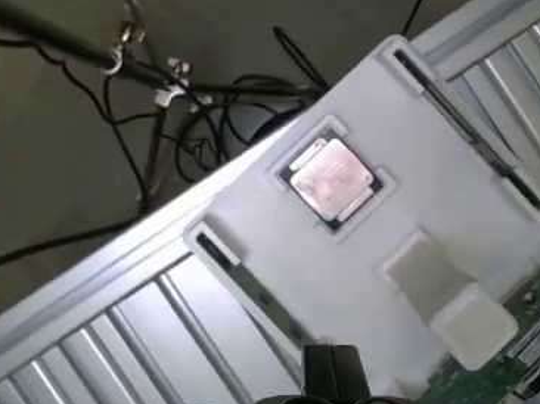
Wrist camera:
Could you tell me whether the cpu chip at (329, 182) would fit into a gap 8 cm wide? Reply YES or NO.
YES

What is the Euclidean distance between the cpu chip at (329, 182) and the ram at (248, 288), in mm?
Looks like 84 mm.

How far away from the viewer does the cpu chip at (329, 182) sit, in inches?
Somewhere near 14 in.

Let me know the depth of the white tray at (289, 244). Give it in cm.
Its depth is about 38 cm.

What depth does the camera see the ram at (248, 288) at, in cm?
Approximately 36 cm.

